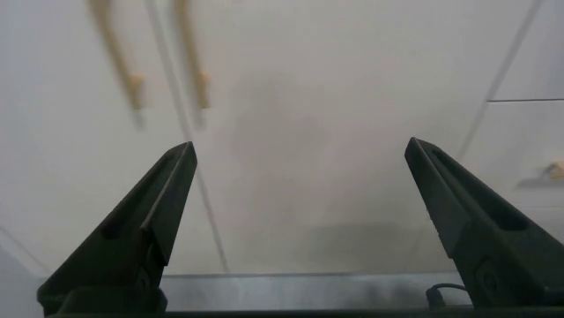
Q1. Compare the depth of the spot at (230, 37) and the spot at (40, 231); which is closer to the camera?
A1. the spot at (230, 37)

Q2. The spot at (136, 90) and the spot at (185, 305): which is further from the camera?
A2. the spot at (185, 305)

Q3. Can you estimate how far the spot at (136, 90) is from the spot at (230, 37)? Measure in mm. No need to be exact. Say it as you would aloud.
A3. one hundred thirty-six millimetres

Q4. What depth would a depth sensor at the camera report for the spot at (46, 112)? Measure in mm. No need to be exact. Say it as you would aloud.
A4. three hundred fifty-nine millimetres

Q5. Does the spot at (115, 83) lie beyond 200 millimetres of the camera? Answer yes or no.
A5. yes

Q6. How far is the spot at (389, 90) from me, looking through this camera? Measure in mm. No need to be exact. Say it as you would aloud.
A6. three hundred fifty-one millimetres

